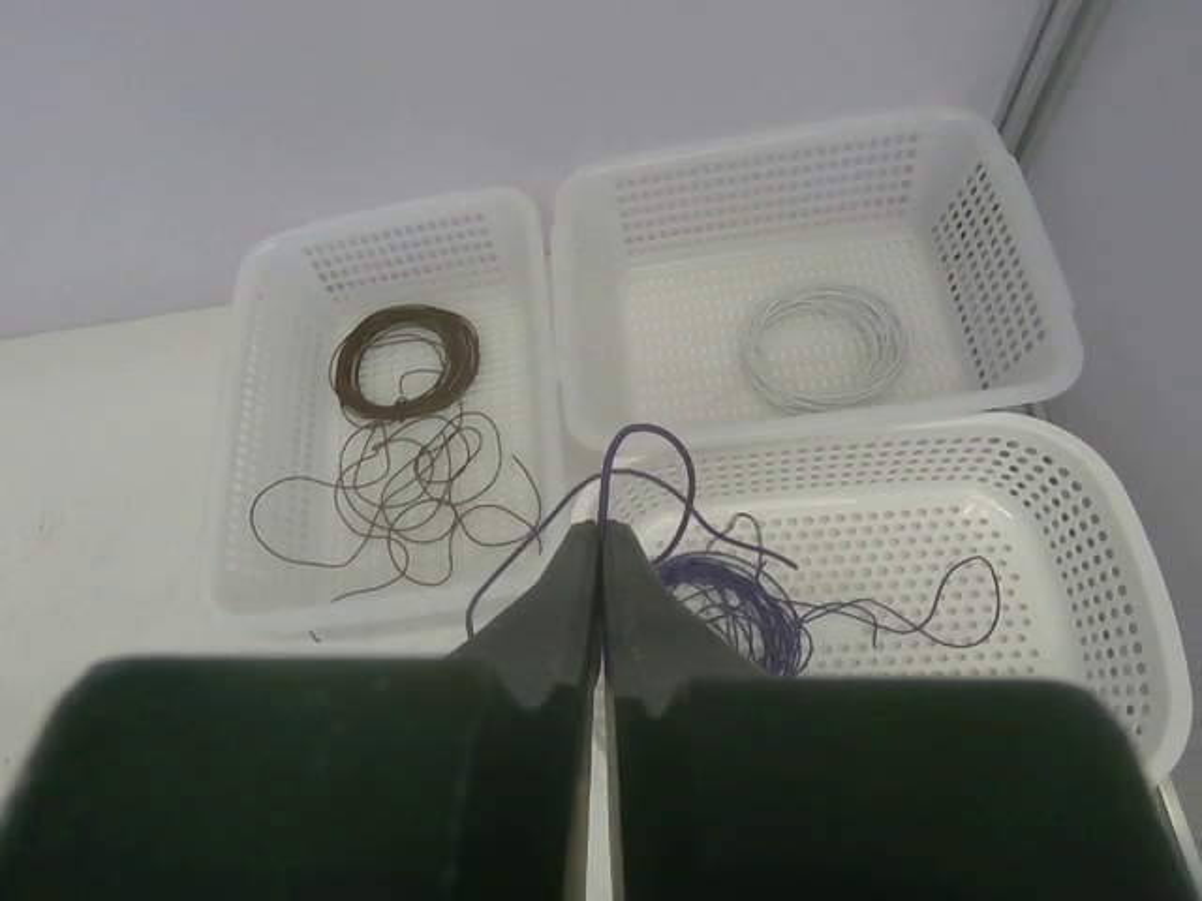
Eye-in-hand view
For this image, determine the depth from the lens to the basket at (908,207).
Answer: about 643 mm
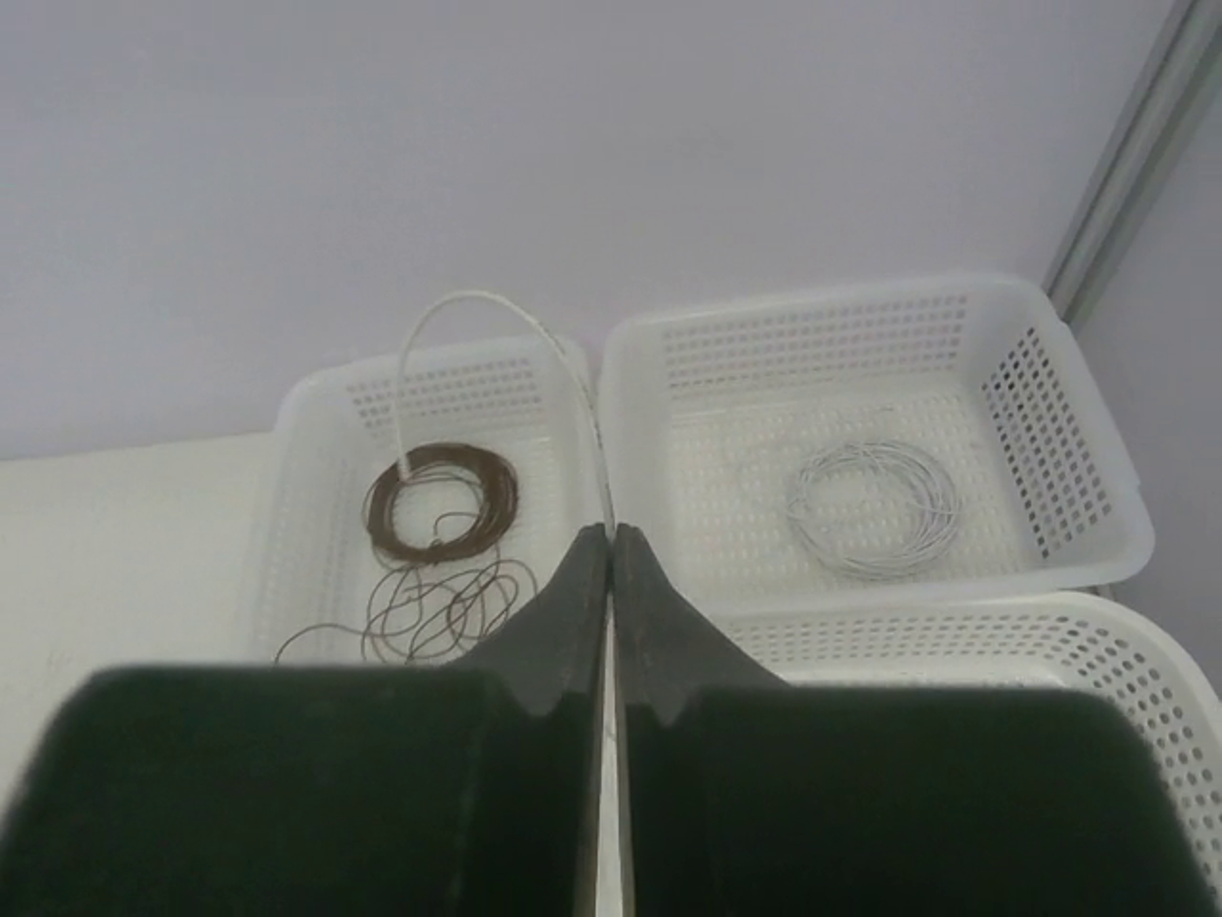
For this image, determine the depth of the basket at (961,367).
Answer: about 653 mm
